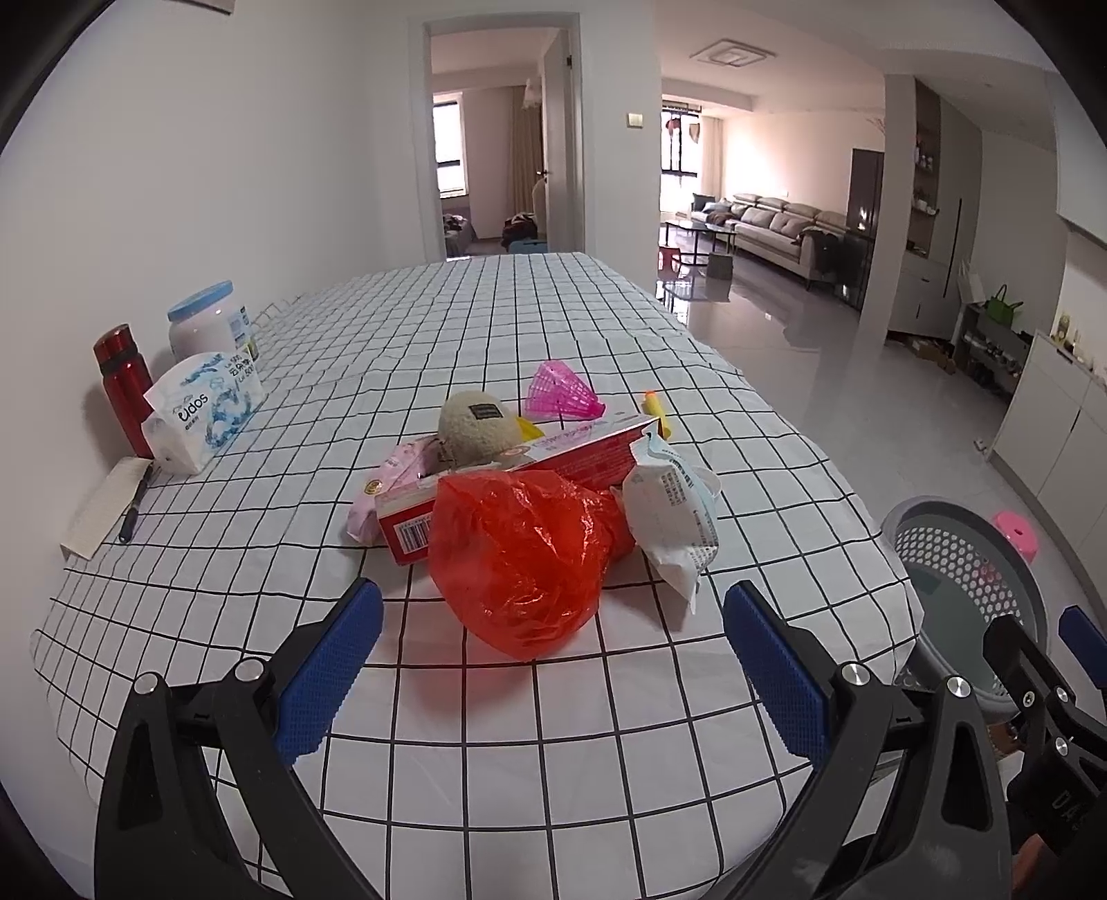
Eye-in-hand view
(1) Which way across the photo must the white-and-blue wrapper be dragged so that it reaches the tissue pack? Answer right or left.
Solution: Left.
(2) Which way, closer to the camera or farther from it, must the tissue pack be carried to arrive at the crumpled red plastic bag at <519, 561>?
Solution: Closer.
(3) Going by the photo, to move the tissue pack to where the crumpled red plastic bag at <519, 561> is, would you go right or left?
Solution: Right.
